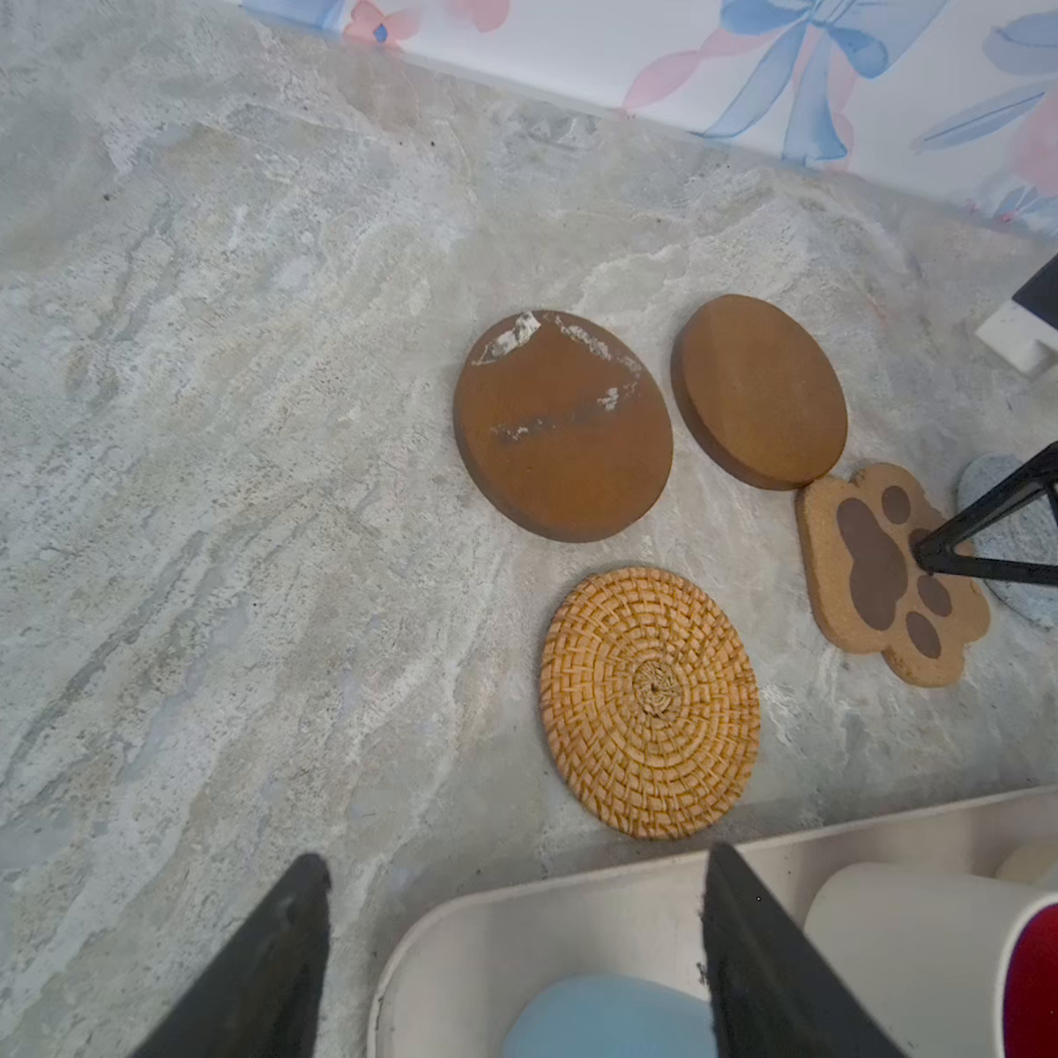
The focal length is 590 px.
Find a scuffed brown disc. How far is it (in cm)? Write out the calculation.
Location: (563, 431)
Edge pixels: (476, 342), (645, 511)
Apparent span = sqrt((645 - 476)^2 + (511 - 342)^2) = 239 px
Real span: about 10.7 cm
Depth = focal length * real span / apparent span = 590 * 10.7 / 239 = 26.4 cm
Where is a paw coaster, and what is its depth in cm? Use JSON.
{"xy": [887, 607], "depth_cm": 31.1}
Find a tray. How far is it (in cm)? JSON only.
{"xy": [494, 945], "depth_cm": 20.8}
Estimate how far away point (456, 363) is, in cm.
28.1
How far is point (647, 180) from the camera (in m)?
0.366
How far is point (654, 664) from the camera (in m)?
0.260
